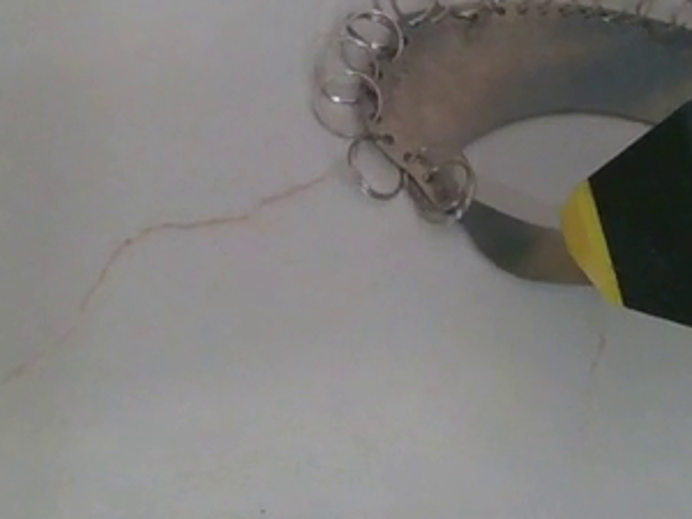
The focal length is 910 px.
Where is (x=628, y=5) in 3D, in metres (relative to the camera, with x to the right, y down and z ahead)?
(0.119, -0.106, 0.369)

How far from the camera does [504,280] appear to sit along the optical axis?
0.996ft

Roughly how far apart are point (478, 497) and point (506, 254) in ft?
0.262

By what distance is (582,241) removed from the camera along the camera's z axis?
0.243 m

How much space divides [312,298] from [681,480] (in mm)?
132

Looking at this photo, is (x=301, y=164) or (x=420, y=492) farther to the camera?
(x=301, y=164)

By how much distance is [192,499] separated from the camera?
0.257m

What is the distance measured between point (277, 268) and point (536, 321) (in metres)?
0.087

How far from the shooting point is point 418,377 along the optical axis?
0.285 metres

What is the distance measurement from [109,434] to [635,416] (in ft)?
0.540

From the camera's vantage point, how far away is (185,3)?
0.318 metres

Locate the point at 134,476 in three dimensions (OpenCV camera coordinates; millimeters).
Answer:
(-58, 59, 256)

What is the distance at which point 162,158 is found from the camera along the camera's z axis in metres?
0.294

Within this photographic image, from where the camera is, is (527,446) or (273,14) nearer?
(527,446)

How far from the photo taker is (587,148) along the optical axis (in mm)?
335

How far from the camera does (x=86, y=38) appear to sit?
0.304 meters

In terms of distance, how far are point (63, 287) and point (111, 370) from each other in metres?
0.029

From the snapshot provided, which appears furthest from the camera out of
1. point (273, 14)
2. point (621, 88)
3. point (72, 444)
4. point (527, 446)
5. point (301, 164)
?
point (621, 88)

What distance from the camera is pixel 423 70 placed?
0.330m

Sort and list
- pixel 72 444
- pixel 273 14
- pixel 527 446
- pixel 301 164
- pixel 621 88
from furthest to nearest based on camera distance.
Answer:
1. pixel 621 88
2. pixel 273 14
3. pixel 301 164
4. pixel 527 446
5. pixel 72 444

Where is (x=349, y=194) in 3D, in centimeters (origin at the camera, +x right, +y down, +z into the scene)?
(0.1, -2.2, 30.4)

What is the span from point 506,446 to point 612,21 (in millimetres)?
183

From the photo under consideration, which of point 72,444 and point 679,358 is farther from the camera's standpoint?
point 679,358
